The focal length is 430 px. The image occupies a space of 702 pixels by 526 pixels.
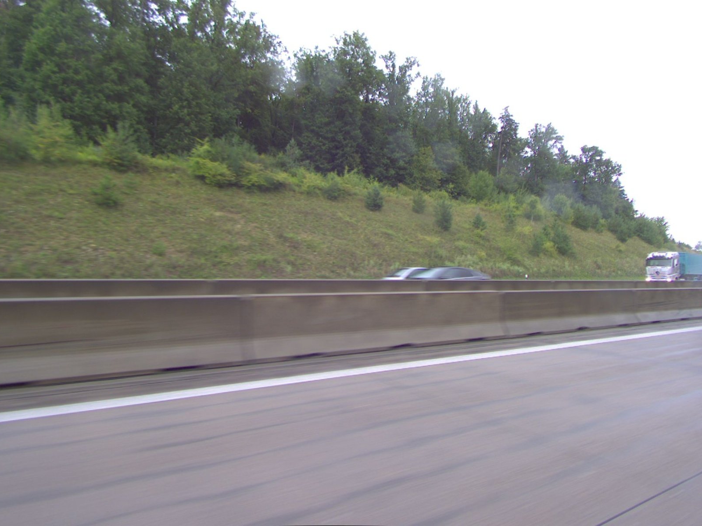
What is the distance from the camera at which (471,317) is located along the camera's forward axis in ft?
31.0

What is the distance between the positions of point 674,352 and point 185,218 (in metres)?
30.9

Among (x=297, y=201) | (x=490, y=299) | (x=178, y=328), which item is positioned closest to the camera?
(x=178, y=328)

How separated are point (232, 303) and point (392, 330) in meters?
3.13

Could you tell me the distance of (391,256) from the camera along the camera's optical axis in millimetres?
38686

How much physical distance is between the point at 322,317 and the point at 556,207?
251ft

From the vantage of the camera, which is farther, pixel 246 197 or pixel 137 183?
pixel 246 197

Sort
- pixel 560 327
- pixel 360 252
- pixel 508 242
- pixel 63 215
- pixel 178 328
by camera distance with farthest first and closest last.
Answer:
pixel 508 242
pixel 360 252
pixel 63 215
pixel 560 327
pixel 178 328

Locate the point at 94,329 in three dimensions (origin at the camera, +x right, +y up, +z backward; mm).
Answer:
(-3375, -844, -5575)

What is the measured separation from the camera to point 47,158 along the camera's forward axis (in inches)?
1273

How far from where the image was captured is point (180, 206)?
33.3 metres

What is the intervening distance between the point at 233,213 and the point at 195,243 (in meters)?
6.19

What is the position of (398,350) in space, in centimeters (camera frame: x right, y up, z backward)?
(83, -149, -765)

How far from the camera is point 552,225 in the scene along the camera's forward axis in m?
60.4

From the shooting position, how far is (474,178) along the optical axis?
59722 millimetres

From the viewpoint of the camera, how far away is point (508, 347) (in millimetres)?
8167

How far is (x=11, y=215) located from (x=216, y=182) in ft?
52.9

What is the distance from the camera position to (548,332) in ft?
34.0

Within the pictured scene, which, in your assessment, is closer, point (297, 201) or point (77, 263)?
point (77, 263)

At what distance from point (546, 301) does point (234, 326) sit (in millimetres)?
7971

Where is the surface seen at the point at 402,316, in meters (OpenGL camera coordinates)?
(0.99, -0.99, -8.38)

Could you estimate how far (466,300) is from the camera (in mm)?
9407

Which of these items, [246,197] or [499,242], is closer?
[246,197]
